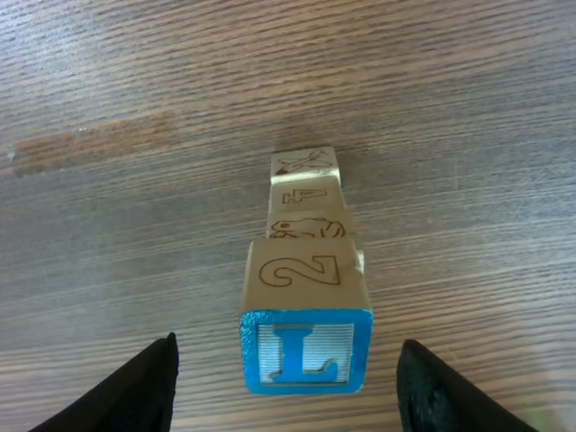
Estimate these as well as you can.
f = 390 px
> From the viewpoint of this shot, is the spot at (238,186) under 90 mm away? True or false?
False
> So is the spot at (287,197) further from the camera than 68 mm, would you say? True or false?
True
> The spot at (213,346) closer than 400 mm to the lens? True or false?
True
> what is distance of the spot at (525,66) to the camera
In millimetres, please.
175 mm
> For the spot at (277,19) and the spot at (43,169), whose distance to the camera is larger?
The spot at (43,169)
> What depth would a depth sensor at the camera report for the spot at (299,411) (millimetres)?
300 mm
